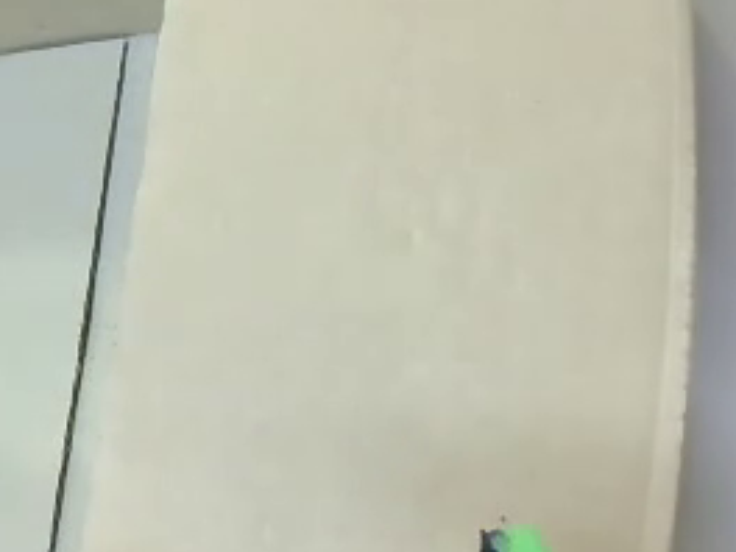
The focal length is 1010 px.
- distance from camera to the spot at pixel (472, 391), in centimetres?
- 20.8 cm.
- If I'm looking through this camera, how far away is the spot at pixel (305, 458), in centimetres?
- 20.6 cm.
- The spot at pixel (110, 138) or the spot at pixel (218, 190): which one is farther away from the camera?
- The spot at pixel (110, 138).
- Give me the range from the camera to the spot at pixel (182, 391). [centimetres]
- 20.9 cm.
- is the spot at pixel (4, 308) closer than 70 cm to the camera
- Yes.
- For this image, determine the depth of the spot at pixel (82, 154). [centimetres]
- 39.7 cm.
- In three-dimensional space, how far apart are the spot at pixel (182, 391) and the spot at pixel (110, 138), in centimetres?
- 21.2 cm.
